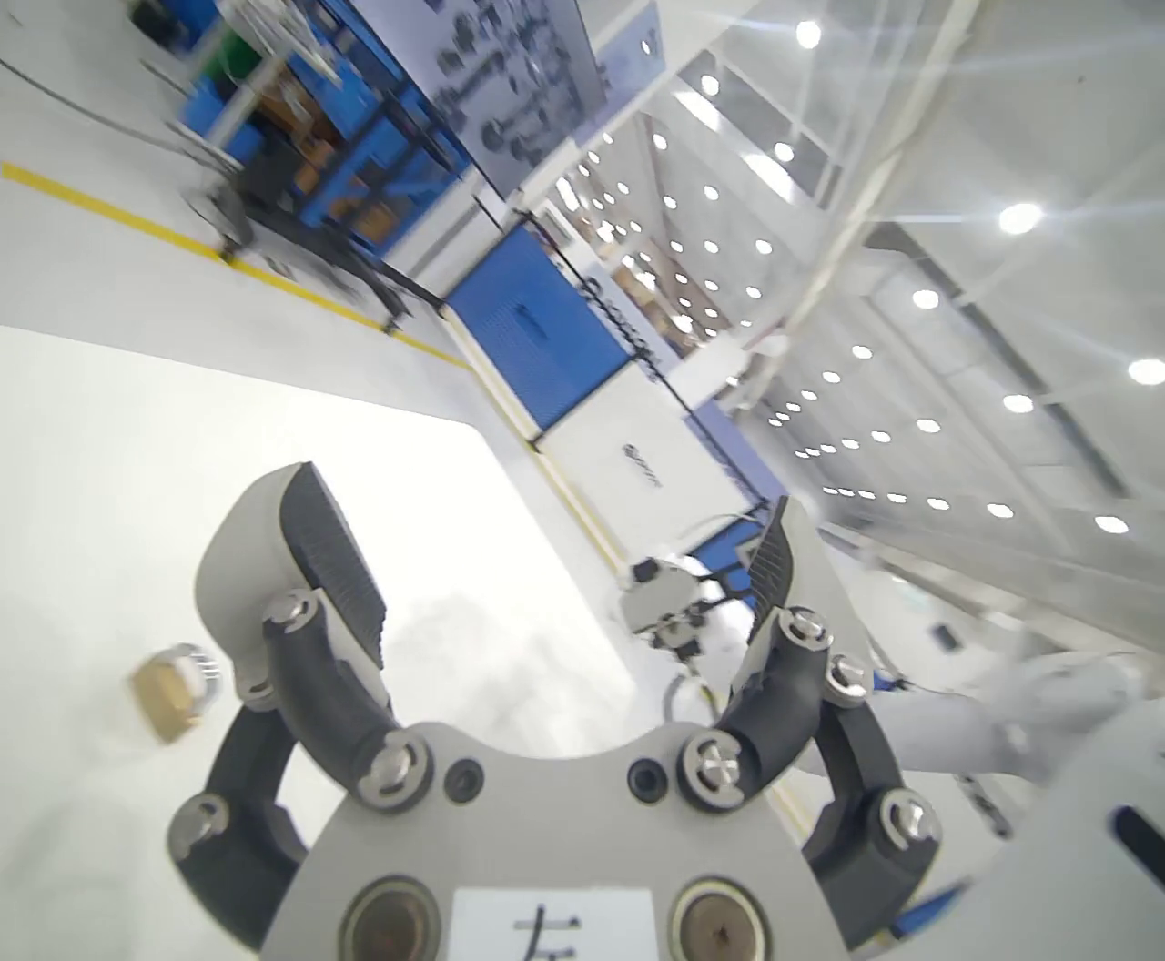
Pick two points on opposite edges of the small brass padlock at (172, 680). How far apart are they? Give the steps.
Actual size ≈ 4.1 cm
Edges: (154, 656), (201, 718)
Size in the image = sqrt((201 - 154)^2 + (718 - 656)^2) = 78 px
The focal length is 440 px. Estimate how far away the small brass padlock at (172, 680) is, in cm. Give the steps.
Depth = focal length * actual size / size in the image = 440 * 4.1 / 78 = 23.1 cm
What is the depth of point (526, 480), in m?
3.041
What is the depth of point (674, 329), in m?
6.760
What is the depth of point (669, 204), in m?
6.373
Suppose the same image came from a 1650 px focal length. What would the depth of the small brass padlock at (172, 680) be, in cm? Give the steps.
Depth = focal length * actual size / size in the image = 1650 * 4.1 / 78 = 86.7 cm
